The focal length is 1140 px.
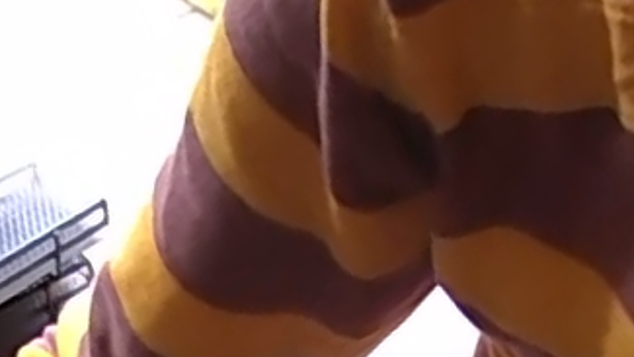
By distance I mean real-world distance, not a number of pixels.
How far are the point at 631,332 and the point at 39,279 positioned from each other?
49.72 inches

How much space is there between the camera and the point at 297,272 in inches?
13.52

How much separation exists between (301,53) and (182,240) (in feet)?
0.252

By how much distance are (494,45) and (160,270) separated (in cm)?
14.4

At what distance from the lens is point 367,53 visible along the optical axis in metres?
0.260

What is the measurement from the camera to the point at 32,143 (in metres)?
1.611

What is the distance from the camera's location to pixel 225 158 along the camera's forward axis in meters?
0.309

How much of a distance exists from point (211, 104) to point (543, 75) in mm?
99

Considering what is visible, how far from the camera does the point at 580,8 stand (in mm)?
236

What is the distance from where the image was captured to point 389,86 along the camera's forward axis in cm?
26.6

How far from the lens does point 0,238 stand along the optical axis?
155.2 cm

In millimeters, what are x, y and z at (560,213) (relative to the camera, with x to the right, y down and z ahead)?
(55, 8, 265)

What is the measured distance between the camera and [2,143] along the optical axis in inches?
61.74

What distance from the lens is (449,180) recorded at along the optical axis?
0.286 m

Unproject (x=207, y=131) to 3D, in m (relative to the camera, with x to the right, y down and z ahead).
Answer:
(-0.030, -0.013, 0.314)

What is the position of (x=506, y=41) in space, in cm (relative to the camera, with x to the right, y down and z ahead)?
(4.0, -2.9, 24.4)
